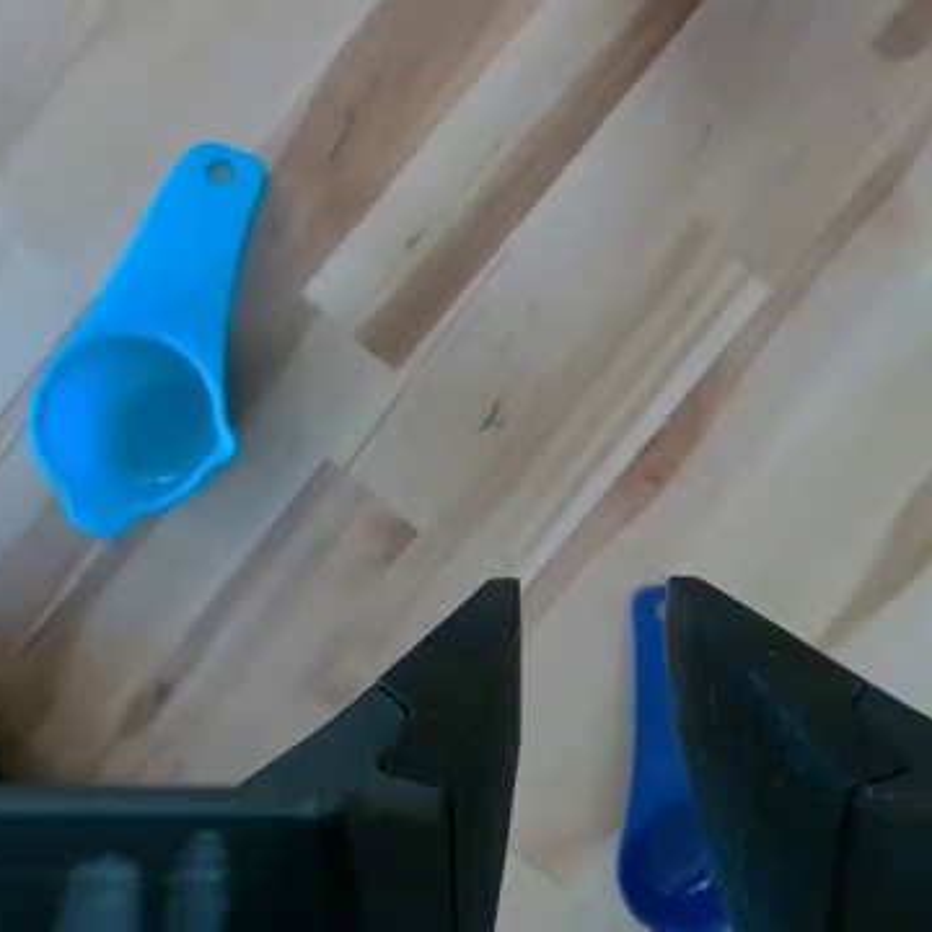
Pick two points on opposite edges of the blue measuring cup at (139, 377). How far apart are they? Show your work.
Actual size ≈ 11.7 cm
Opposite edges: (123, 529), (160, 187)
Size in pixels = sqrt((160 - 123)^2 + (529 - 187)^2) = 344 px
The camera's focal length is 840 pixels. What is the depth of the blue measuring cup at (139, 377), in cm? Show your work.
Distance from the camera = focal length * actual size / size in pixels = 840 * 11.7 / 344 = 28.6 cm
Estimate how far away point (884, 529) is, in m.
0.327
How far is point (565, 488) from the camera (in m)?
0.317
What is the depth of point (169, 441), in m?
0.299
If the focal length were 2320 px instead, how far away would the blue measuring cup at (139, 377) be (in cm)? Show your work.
Distance from the camera = focal length * actual size / size in pixels = 2320 * 11.7 / 344 = 78.9 cm
